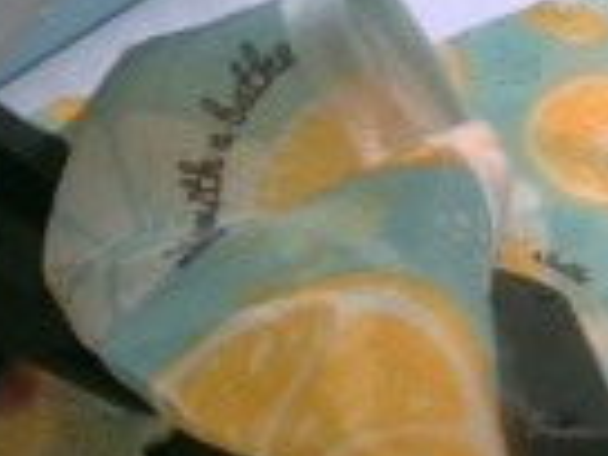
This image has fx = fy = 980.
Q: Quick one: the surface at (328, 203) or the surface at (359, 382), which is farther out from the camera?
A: the surface at (328, 203)
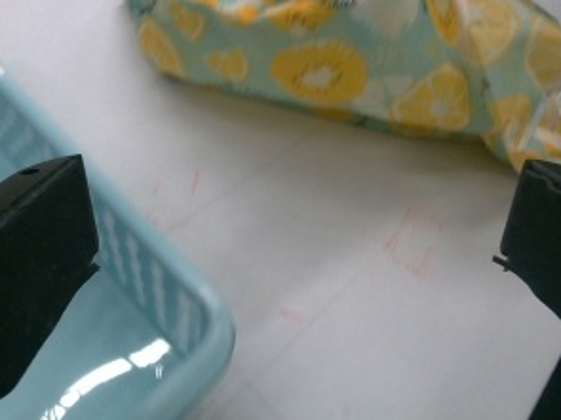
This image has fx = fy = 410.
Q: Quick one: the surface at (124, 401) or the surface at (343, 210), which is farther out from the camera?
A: the surface at (343, 210)
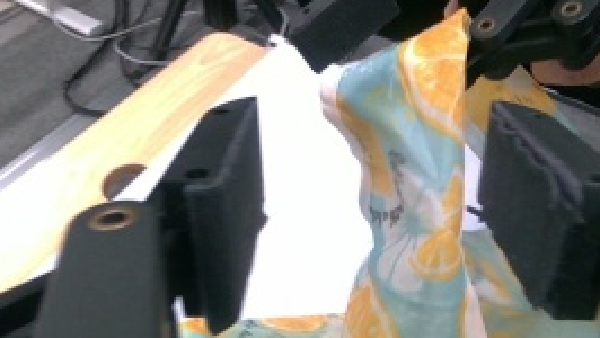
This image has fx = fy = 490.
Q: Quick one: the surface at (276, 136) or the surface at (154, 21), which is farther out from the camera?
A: the surface at (154, 21)
